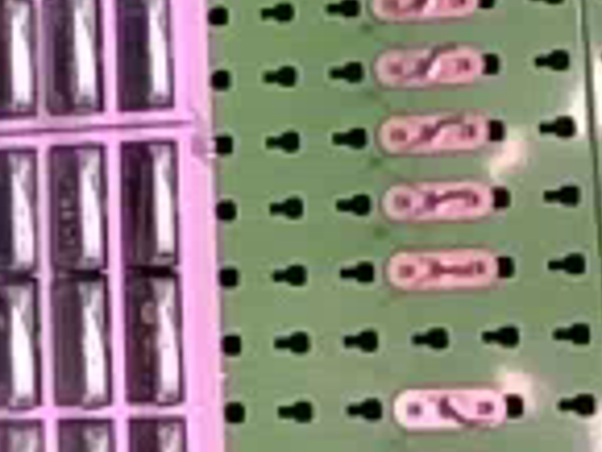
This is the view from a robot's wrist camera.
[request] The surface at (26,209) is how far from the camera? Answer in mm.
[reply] Close to 518 mm.
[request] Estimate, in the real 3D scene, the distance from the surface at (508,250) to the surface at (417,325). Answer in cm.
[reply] It comes to 8.5 cm.
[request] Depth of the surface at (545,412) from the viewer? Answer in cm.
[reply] It's roughly 66.3 cm from the lens.
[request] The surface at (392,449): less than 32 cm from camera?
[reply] No
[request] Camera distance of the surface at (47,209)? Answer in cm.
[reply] Roughly 51.7 cm from the viewpoint.
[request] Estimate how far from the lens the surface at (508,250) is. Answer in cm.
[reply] That's 66.8 cm.
